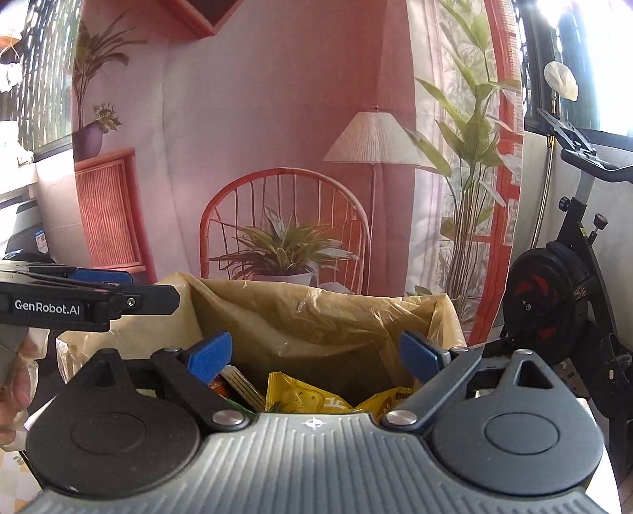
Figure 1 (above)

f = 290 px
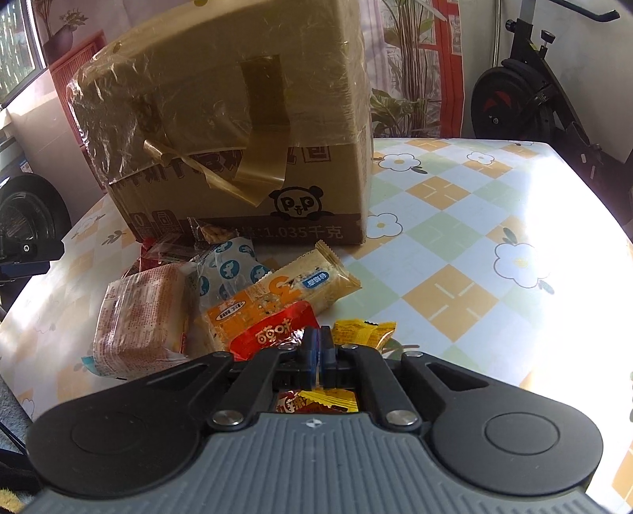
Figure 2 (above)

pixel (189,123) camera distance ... 20.0 cm.
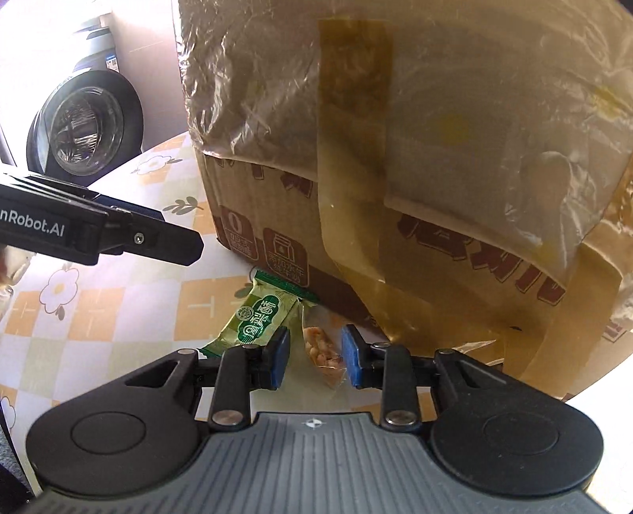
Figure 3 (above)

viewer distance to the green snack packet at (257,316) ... 17.5 cm.
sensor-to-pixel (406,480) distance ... 3.8 cm.
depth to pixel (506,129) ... 6.8 cm.
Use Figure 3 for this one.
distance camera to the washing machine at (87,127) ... 85.0 cm.
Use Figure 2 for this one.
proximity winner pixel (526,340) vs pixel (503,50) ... Pixel (526,340).
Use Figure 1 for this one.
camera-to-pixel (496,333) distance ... 121.6 cm.
